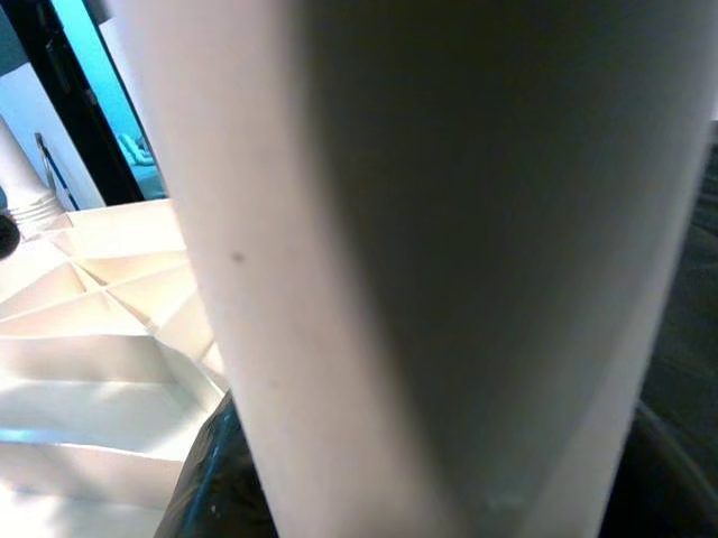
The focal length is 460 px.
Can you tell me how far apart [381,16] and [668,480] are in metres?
0.065

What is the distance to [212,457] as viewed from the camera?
0.062 meters

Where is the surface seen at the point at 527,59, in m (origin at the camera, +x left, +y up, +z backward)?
(-0.015, 0.018, -0.040)

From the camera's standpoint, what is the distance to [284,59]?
0.138 feet

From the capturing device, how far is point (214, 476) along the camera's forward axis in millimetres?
60

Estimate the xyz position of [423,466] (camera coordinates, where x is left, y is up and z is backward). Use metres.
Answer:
(-0.008, -0.026, -0.058)

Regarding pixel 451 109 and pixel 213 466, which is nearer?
pixel 451 109

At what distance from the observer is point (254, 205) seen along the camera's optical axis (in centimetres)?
4.9

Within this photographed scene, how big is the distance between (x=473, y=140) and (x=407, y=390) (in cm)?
2.9

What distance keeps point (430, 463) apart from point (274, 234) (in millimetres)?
35

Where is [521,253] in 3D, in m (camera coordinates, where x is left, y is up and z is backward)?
(-0.016, 0.001, -0.046)

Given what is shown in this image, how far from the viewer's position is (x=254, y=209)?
0.160 ft

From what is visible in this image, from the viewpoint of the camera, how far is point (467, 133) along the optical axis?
0.133 feet

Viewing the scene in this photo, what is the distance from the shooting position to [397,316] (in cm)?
4.9

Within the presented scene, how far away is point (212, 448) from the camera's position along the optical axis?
62mm

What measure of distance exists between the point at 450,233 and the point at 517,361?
19mm

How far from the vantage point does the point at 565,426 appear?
59 millimetres
